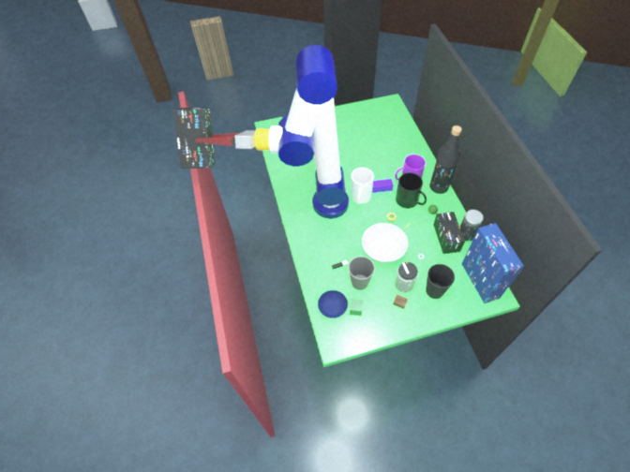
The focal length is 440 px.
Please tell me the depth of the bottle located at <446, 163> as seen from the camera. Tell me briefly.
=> The bottle located at <446, 163> has a depth from the camera of 154 centimetres.
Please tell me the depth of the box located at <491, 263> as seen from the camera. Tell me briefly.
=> The box located at <491, 263> has a depth from the camera of 130 centimetres.
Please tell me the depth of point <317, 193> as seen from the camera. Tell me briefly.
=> Point <317, 193> has a depth from the camera of 153 centimetres.
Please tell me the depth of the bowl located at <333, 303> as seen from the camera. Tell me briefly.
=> The bowl located at <333, 303> has a depth from the camera of 144 centimetres.
